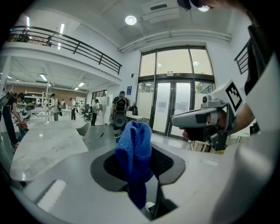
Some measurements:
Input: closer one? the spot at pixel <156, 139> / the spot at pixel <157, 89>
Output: The spot at pixel <156, 139>.
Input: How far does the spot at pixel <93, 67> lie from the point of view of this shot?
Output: 2.23 metres.
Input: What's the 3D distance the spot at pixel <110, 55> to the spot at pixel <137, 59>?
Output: 1.56 metres.
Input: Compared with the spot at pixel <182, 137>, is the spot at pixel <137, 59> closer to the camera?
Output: No.
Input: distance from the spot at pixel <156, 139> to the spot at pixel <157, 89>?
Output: 2.17 metres.
